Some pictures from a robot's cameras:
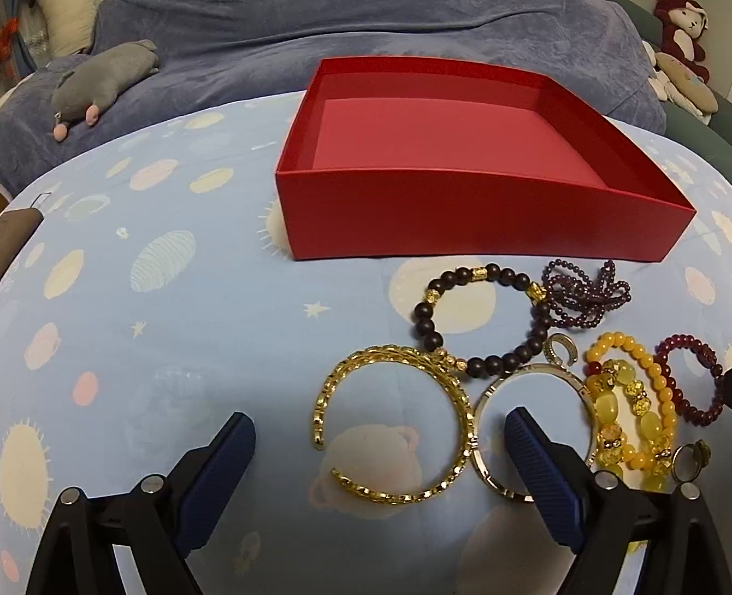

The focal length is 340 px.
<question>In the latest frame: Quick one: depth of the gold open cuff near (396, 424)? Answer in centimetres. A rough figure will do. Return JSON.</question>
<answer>{"value_cm": 11}</answer>
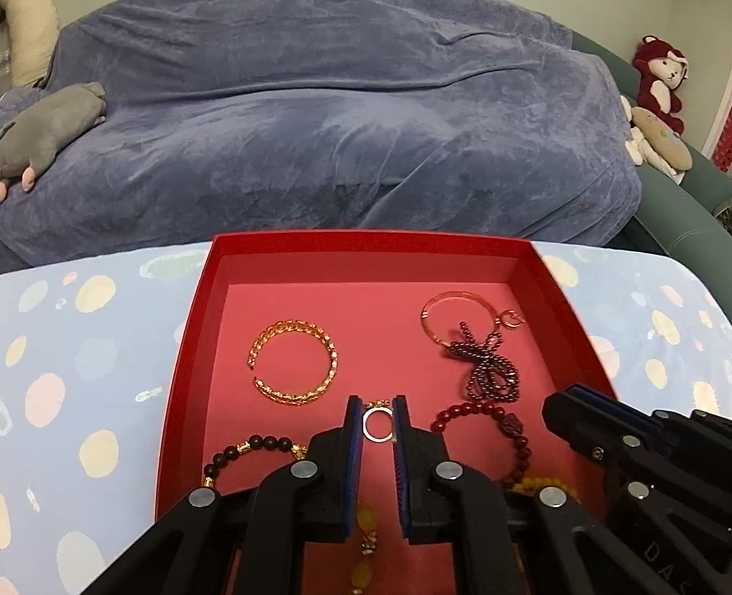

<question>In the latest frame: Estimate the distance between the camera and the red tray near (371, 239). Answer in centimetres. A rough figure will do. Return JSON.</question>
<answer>{"value_cm": 23}</answer>
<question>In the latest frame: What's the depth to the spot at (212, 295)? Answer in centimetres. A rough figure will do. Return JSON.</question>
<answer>{"value_cm": 21}</answer>
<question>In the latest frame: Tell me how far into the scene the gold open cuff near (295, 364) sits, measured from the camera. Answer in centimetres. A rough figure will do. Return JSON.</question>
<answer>{"value_cm": 21}</answer>
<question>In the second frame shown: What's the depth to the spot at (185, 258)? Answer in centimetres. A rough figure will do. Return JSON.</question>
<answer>{"value_cm": 27}</answer>
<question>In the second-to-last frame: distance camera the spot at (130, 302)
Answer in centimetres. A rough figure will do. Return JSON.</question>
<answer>{"value_cm": 15}</answer>
